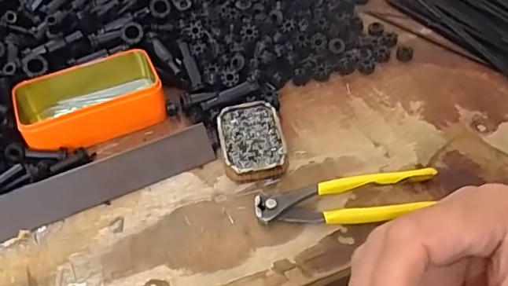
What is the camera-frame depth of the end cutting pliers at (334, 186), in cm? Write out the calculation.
Edges: (254, 209), (437, 172)
True span parallel to the image plane ≈ 16.5 cm
Apparent span = √((437 − 254)² + (209 − 172)²) = 187 px
Focal length ≈ 510 px
Distance = focal length × true span ÷ apparent span = 510 × 16.5 ÷ 187 = 45.0 cm
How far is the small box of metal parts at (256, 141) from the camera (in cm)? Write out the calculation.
Edges: (244, 103), (259, 180)
True span parallel to the image plane ≈ 7.8 cm
Apparent span = √((259 − 244)² + (180 − 103)²) = 78 px
Distance = focal length × true span ÷ apparent span = 510 × 7.8 ÷ 78 = 51.0 cm
